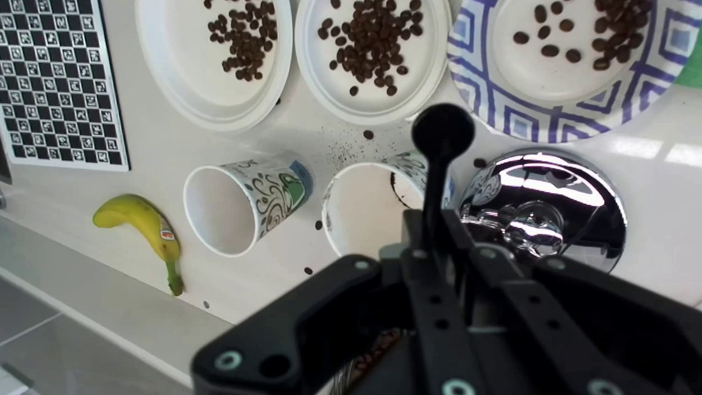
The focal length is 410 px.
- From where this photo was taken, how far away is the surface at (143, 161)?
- Roughly 58 centimeters.
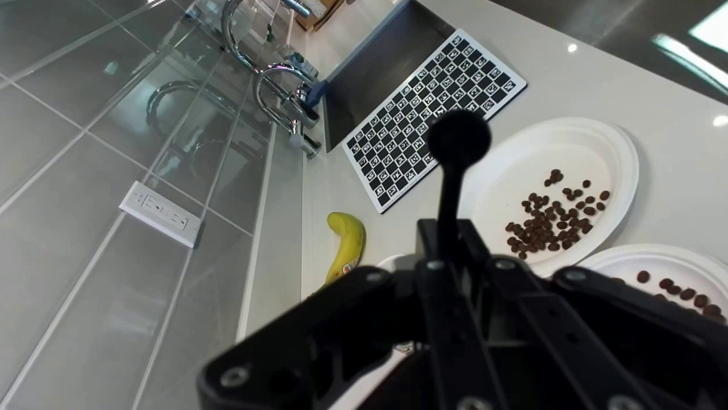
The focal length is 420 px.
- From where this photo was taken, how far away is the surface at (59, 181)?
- Roughly 53 centimeters.
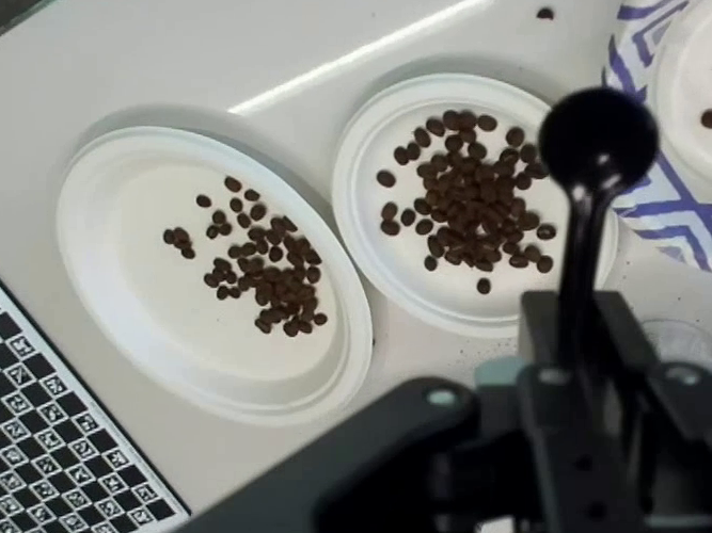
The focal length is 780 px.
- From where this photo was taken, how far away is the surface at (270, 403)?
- Roughly 54 centimeters.
